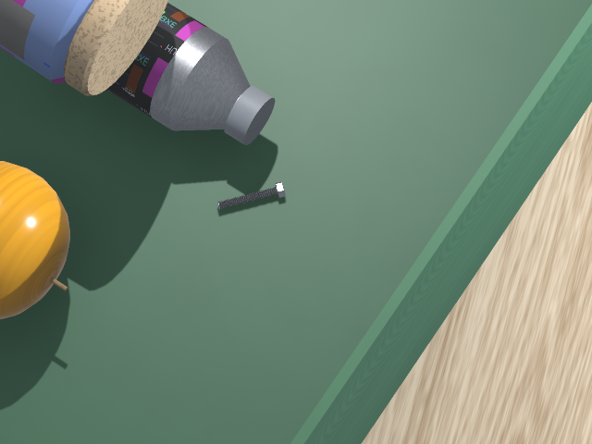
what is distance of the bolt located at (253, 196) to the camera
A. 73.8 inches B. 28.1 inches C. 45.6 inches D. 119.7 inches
C
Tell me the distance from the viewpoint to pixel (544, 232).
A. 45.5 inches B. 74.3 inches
A
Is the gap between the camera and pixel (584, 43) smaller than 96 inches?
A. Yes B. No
A
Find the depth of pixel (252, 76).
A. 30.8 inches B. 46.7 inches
B
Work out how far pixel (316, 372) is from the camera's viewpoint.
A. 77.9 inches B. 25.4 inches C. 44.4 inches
C
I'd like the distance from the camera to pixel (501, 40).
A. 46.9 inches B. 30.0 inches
A
